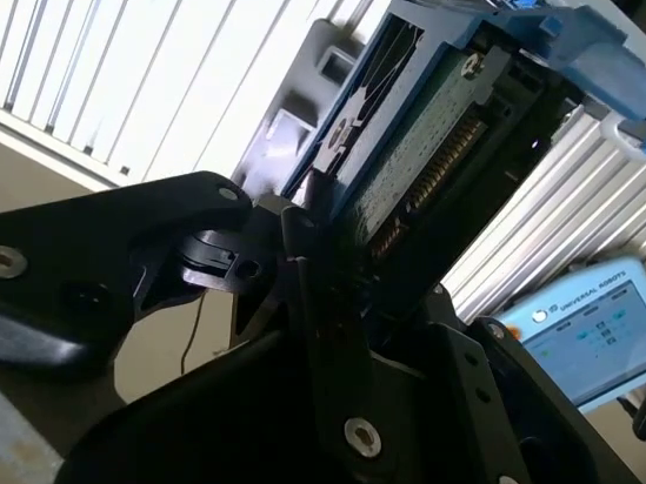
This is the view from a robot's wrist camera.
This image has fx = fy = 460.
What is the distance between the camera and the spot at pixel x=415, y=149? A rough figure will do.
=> 11 cm.
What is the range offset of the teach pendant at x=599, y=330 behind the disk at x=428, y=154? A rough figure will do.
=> Just about 46 cm.
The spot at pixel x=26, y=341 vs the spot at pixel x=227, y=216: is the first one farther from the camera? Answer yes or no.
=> No.
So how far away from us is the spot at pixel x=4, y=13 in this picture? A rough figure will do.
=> Around 42 cm.
